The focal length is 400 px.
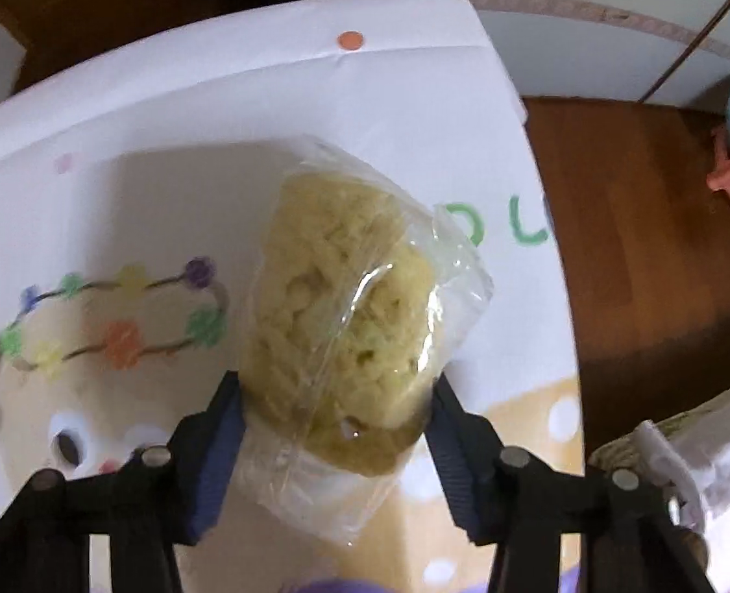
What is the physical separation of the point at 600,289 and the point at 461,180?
861 millimetres

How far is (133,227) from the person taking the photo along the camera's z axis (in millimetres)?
147

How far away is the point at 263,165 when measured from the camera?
151 mm

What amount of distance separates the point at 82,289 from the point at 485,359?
17.0 centimetres

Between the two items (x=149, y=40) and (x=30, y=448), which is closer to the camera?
(x=30, y=448)

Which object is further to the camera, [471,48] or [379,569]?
[471,48]

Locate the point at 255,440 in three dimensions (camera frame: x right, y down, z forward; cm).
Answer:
(-3.2, 4.4, 11.2)

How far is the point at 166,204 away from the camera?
149 mm

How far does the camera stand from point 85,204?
0.148 metres

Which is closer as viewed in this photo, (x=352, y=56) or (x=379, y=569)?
(x=379, y=569)

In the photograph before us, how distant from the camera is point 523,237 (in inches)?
5.82

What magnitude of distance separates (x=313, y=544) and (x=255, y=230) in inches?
4.90

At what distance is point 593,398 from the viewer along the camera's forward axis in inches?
31.22

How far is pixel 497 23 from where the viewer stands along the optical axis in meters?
0.612

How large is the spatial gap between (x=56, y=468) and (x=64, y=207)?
127 mm

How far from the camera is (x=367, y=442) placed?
0.343ft

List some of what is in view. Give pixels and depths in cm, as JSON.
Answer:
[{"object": "cover", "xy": [216, 115], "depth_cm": 15.4}, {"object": "wooden floor", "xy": [657, 233], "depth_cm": 85.6}]

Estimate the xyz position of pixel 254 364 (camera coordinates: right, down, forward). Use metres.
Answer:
(-0.031, 0.019, 0.108)
